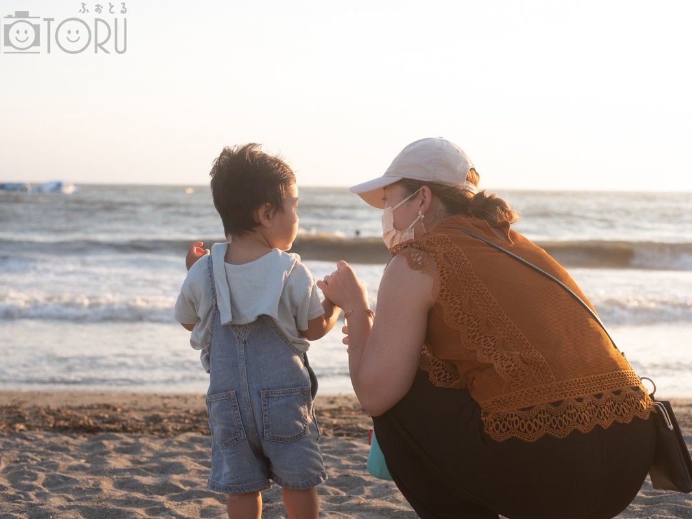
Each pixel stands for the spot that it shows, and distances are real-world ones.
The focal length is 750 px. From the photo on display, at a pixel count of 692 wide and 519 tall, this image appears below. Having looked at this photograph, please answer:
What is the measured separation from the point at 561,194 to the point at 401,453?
70.2 metres

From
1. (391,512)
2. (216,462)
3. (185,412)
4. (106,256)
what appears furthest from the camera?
(106,256)

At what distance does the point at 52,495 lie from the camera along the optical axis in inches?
141

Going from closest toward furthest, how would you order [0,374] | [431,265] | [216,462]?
1. [431,265]
2. [216,462]
3. [0,374]

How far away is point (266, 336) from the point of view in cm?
261

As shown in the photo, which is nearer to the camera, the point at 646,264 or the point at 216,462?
the point at 216,462

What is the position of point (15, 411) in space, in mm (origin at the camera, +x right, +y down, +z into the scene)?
(-2286, 1051, 5216)

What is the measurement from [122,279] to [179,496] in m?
9.52

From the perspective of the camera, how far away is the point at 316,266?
15733mm

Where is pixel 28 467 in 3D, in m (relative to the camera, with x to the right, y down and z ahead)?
(-1.69, 1.11, 4.03)

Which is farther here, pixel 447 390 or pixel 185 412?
pixel 185 412

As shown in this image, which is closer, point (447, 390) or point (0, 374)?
point (447, 390)

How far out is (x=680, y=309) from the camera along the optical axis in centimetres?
999

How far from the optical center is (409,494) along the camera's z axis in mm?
2465

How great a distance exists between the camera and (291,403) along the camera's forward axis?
2.57m

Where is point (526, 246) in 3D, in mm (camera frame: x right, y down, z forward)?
(572, -40, 2372)

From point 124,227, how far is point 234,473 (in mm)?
22380

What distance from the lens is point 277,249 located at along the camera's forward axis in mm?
2690

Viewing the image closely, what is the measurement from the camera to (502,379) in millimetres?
2199

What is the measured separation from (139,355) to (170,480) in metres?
3.55

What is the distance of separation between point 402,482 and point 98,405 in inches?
141

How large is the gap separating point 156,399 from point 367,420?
5.52 ft

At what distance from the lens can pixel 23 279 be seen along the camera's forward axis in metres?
12.5
